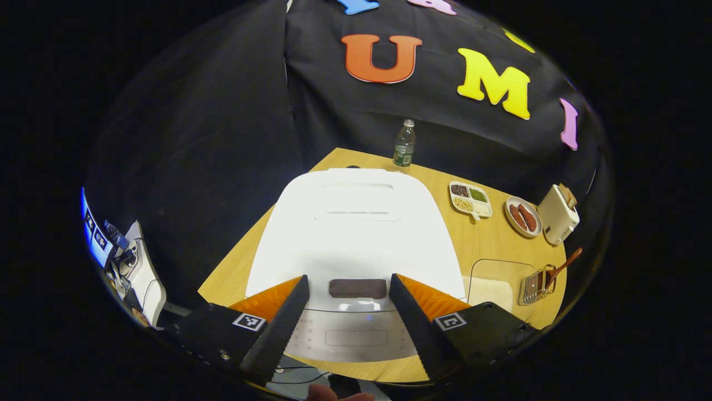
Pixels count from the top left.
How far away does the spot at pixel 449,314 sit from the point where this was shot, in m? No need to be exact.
0.07 meters.
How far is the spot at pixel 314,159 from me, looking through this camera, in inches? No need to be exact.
33 inches.
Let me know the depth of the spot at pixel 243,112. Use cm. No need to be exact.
49 centimeters.
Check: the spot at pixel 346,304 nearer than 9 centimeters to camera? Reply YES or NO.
NO.
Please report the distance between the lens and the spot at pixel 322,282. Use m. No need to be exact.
0.15 meters.
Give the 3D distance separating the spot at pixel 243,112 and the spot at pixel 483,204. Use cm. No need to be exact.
90 centimeters.
